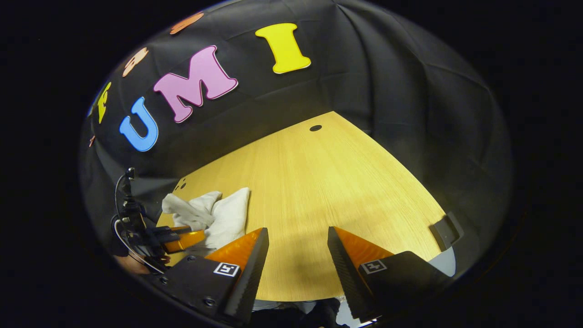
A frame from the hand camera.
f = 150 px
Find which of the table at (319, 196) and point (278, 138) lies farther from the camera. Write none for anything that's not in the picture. Point (278, 138), by depth.
